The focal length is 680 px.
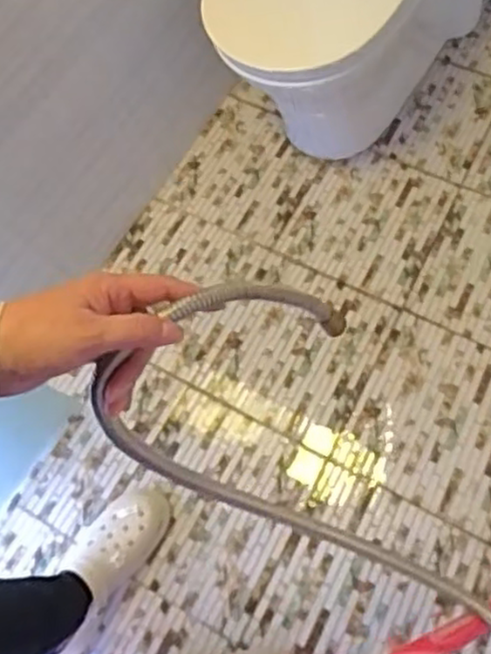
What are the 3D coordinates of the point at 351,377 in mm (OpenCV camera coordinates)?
(200, 83, 1282)

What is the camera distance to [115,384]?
492 millimetres

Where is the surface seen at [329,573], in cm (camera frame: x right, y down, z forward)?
(14.7, 37.3, 120.2)

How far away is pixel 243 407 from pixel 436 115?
0.707 meters

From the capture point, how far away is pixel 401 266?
1.309m

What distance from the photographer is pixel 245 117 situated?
4.818 feet

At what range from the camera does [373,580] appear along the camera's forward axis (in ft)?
3.856

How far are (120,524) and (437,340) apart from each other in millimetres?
597

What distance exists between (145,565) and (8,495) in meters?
0.268

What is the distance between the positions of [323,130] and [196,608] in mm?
860

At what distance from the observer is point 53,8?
1044 millimetres

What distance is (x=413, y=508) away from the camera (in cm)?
119.0

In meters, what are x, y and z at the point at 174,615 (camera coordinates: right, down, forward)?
(-0.089, 0.423, 1.246)

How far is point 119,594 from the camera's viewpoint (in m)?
1.266

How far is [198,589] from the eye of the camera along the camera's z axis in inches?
49.03

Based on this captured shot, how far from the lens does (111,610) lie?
1.269 m

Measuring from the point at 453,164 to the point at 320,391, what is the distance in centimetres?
52.7

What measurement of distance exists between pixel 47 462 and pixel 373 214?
0.725 metres
